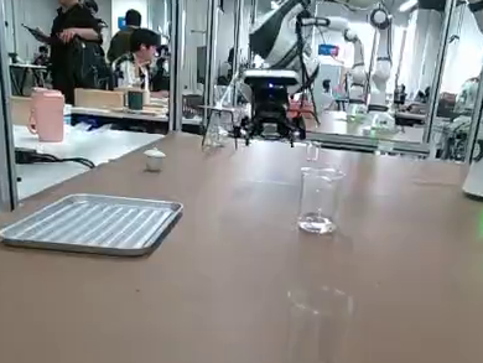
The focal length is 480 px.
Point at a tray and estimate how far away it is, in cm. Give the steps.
Location: (93, 223)
Edges: (25, 218), (168, 230)
Size in the image = √((168 - 25)² + (230 - 218)²) = 144 px
Real size ≈ 20.7 cm
Depth = focal length × real size / size in the image = 480 × 20.7 / 144 = 69.0 cm
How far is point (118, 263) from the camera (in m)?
0.596
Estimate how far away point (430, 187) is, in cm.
131.5
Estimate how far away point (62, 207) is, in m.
0.779
